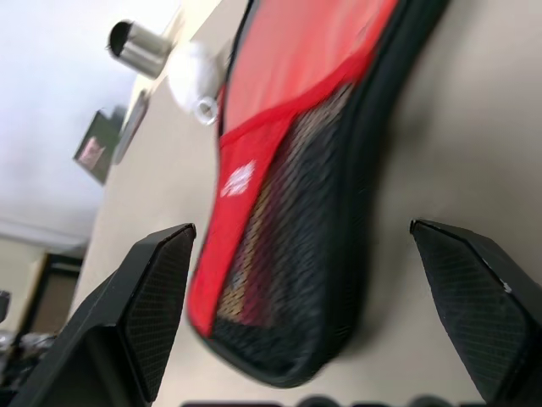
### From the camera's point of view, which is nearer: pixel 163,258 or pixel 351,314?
pixel 163,258

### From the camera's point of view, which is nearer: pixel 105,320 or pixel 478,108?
pixel 105,320

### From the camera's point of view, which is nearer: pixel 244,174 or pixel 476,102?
pixel 476,102

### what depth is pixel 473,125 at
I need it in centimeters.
10.5 centimetres

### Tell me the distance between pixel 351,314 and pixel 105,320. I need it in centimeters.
8.2 centimetres

